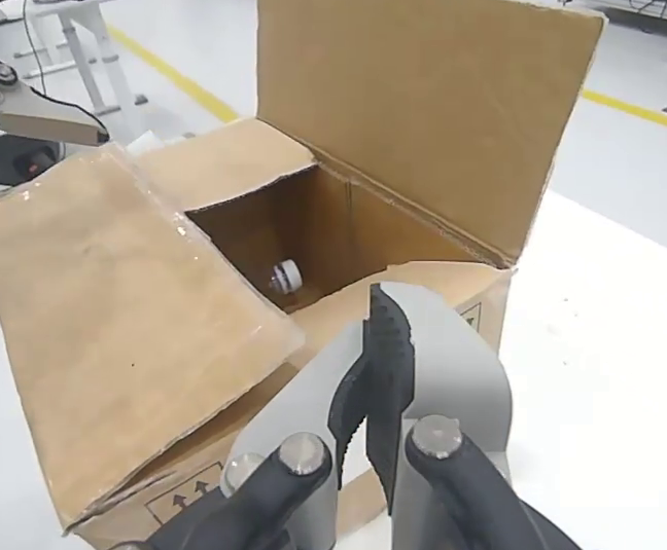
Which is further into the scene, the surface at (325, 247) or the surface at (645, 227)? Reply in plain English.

The surface at (645, 227) is further away.

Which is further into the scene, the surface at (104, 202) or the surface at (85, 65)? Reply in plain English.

The surface at (85, 65) is further away.

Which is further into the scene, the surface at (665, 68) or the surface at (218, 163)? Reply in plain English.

The surface at (665, 68) is further away.

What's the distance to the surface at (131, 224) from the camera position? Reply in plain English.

Looks like 13.1 inches.

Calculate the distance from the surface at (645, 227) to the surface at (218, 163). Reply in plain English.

That's roughly 62.7 inches.

